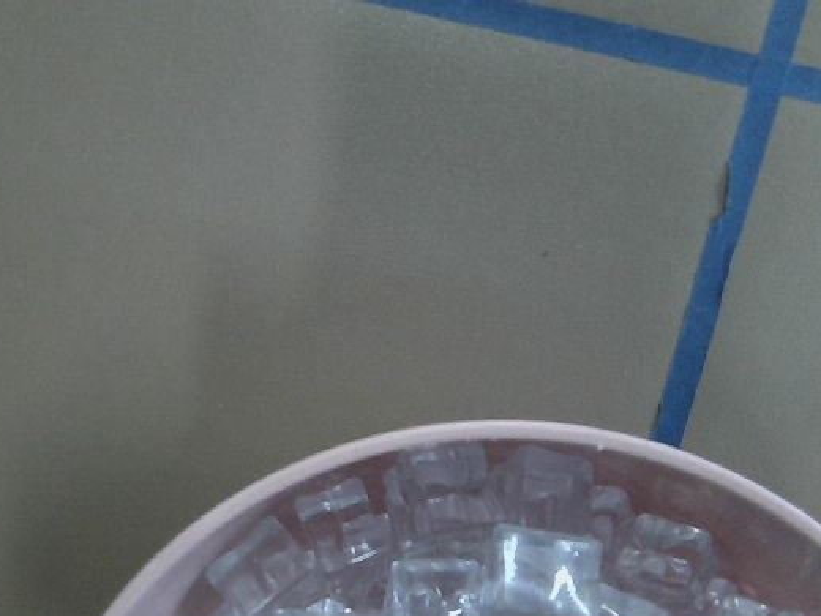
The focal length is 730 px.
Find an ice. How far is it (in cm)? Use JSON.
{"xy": [542, 575], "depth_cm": 16.7}
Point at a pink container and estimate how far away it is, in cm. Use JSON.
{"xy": [780, 553], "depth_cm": 16.0}
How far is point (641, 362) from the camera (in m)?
0.236
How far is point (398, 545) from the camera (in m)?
0.190
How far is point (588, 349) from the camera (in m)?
0.236
